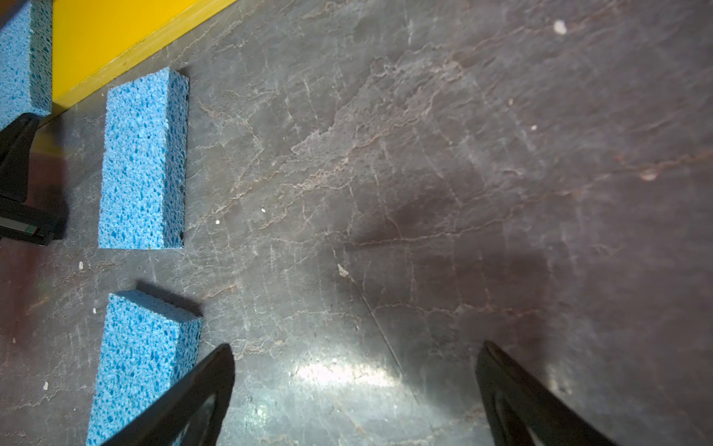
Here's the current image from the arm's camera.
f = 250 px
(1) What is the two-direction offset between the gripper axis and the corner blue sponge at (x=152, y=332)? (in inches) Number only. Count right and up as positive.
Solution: [-5.0, -1.9]
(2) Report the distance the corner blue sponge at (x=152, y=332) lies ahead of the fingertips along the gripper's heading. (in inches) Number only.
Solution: 2.1
